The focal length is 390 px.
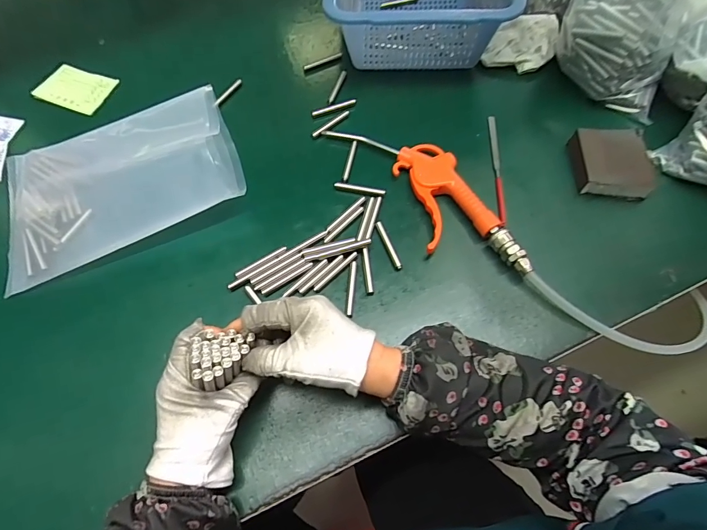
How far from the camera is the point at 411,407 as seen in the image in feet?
0.95

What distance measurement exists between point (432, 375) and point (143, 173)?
0.36 meters

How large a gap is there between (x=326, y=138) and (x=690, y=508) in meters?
0.45

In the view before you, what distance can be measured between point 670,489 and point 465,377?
0.420 feet

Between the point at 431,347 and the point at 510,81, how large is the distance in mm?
423

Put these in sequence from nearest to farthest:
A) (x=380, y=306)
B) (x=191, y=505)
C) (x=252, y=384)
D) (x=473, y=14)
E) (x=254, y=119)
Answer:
(x=191, y=505) < (x=252, y=384) < (x=380, y=306) < (x=473, y=14) < (x=254, y=119)

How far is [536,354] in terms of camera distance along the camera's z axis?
362mm

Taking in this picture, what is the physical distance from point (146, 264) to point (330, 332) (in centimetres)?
23.3

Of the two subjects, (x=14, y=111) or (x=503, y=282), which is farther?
(x=14, y=111)

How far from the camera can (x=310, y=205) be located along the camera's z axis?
44.8cm

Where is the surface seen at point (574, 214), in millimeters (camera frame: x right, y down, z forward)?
(250, -58, 442)

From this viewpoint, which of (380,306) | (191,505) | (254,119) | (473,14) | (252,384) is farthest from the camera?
(254,119)

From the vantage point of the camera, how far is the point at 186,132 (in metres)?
0.44

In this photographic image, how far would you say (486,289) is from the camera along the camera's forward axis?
1.286ft

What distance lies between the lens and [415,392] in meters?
0.29

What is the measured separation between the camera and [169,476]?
0.932 ft

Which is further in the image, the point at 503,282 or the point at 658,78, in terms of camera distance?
the point at 658,78

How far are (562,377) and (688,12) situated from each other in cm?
45.6

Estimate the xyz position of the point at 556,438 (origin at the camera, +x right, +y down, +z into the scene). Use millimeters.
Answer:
(146, 125, 281)

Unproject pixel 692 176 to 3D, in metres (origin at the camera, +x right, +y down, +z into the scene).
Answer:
(0.370, -0.097, 0.427)

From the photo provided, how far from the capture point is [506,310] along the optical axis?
383 mm

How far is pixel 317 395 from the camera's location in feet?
1.16

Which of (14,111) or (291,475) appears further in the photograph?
(14,111)
